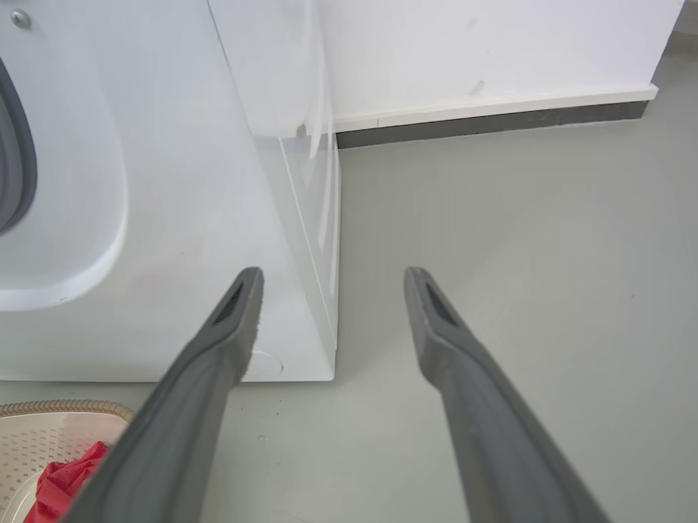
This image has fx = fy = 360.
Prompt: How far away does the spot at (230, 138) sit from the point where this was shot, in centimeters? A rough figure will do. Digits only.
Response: 20

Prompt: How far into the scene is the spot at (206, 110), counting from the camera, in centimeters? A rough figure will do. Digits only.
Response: 18

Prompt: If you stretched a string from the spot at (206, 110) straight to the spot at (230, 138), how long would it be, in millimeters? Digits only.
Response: 19

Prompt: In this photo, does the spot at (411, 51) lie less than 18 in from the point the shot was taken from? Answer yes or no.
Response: No.

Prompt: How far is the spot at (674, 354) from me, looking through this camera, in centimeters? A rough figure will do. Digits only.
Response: 48

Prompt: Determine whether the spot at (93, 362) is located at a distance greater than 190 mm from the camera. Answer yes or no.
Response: Yes.

